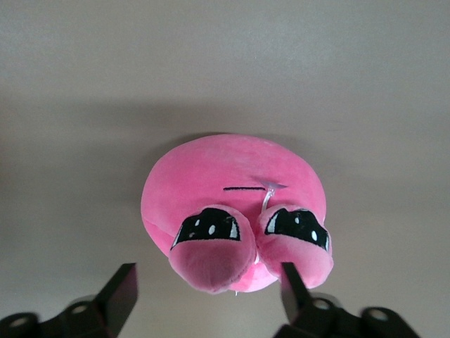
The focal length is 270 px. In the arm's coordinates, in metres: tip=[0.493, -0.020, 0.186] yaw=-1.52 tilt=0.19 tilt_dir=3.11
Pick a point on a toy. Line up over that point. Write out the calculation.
Toy: pixel (230, 227)
Going straight down, the gripper lands at: (209, 267)
Offset right in the picture: about 0.013 m
Offset up in the picture: about 0.015 m
Picture right, in the arm's axes = (cos(yaw), sin(yaw)) = (cos(-1.52), sin(-1.52)) = (0.051, -0.999)
Picture up, in the arm's axes = (-sin(yaw), cos(yaw)) = (0.999, 0.051)
Move = offset right * picture right + offset up * picture up = 0.013 * (0.051, -0.999) + 0.015 * (0.999, 0.051) = (0.016, -0.012) m
Target = tip + move = (0.493, -0.020) + (0.016, -0.012) = (0.509, -0.032) m
Distance to move = sqrt(0.016^2 + (-0.012)^2) = 0.02000 m
Already lined up (within 0.02 m)? 0.02000 >= 0.02, so no
